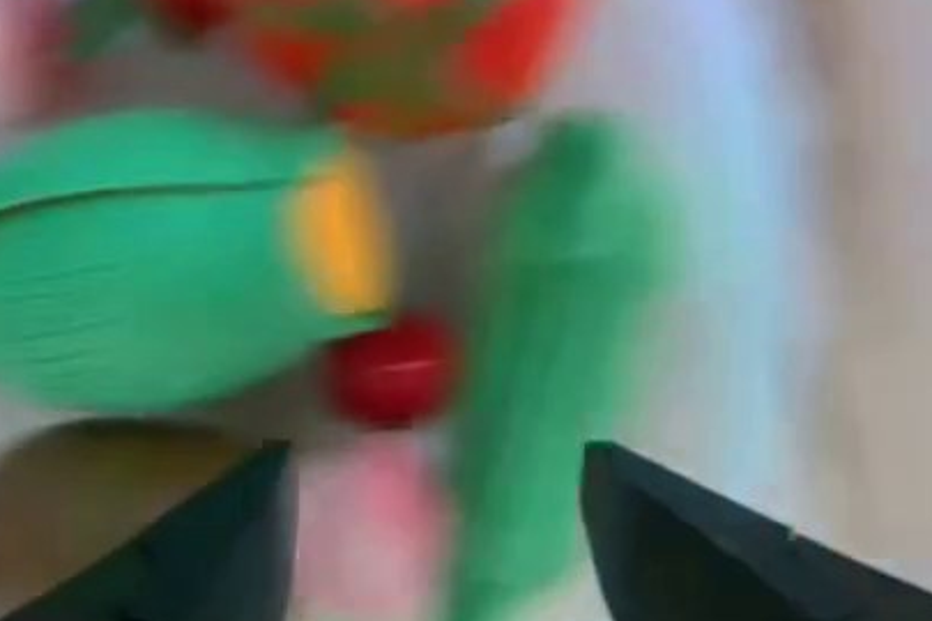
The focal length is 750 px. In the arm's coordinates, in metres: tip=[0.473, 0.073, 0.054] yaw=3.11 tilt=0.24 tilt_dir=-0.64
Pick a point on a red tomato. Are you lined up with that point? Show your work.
Red tomato: pixel (408, 24)
Spot straight below the gripper: (475, 417)
Gap right in the image ≈ -0.010 m
Gap up in the image ≈ 0.062 m
Image right, in the arm's axes = (cos(yaw), sin(yaw)) = (cos(3.11), sin(3.11)) = (-1.000, 0.032)
Image up, in the arm's axes = (-sin(yaw), cos(yaw)) = (-0.032, -1.000)
Move = gap right × image right + gap up × image up = -0.010 × (-1.000, 0.032) + 0.062 × (-0.032, -1.000) = (0.008, -0.062) m
Goal = tip + move = (0.473, 0.073) + (0.008, -0.062) = (0.481, 0.011) m
Length of the move = √(0.008² + (-0.062)²) = 0.063 m
Lined up (within 0.02 m)? 0.063 ≥ 0.02, so no
